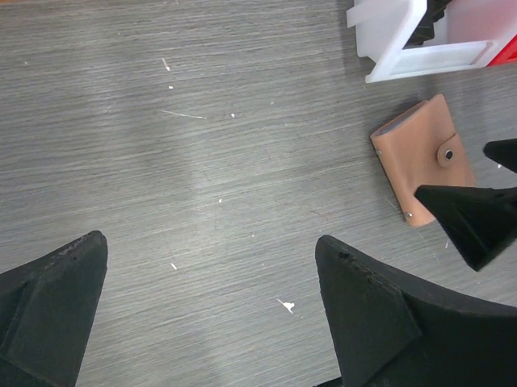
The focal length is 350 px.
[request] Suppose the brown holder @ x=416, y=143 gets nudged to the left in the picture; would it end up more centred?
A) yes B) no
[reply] A) yes
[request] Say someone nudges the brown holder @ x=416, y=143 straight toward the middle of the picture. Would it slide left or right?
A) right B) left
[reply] B) left
